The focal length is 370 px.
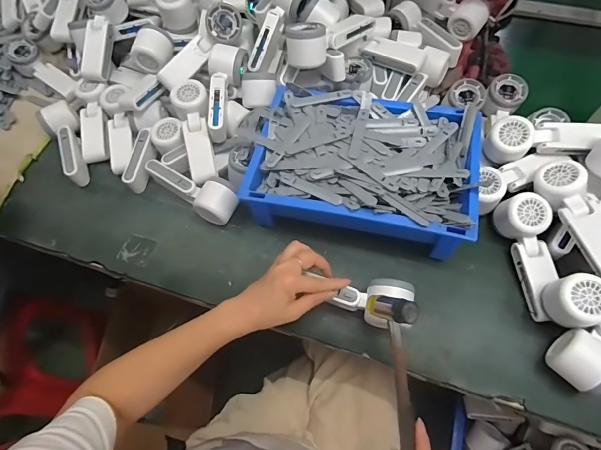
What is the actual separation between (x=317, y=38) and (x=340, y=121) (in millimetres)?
131

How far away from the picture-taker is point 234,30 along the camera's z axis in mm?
608

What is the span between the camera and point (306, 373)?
0.668 metres

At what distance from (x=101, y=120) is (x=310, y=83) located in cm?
37.2

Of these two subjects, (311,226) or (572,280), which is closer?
(572,280)

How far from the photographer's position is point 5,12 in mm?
749

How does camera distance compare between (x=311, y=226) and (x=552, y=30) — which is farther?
(x=552, y=30)

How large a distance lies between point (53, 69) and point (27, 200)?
0.293 meters

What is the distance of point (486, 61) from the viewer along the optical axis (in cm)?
66.4

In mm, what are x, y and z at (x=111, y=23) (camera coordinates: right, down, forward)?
(-337, -361, 662)

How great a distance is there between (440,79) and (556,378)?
1.561 ft

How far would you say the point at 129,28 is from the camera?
67.0 cm

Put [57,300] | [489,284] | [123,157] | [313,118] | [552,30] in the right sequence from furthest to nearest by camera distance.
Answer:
[57,300], [552,30], [123,157], [313,118], [489,284]

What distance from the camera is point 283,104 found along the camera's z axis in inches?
22.78

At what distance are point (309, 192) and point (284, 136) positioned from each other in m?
0.102

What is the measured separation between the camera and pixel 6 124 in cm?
69.3

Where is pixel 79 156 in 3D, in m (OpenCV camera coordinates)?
(-0.371, -0.115, 0.623)

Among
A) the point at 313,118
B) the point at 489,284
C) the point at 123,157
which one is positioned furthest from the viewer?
the point at 123,157

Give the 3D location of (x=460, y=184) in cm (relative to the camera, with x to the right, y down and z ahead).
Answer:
(20.7, -5.3, 48.0)

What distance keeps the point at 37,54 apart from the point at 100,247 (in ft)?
1.481

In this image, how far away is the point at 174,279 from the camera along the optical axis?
0.542m

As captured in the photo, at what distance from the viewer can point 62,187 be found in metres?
0.631

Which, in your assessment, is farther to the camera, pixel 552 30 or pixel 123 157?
pixel 552 30
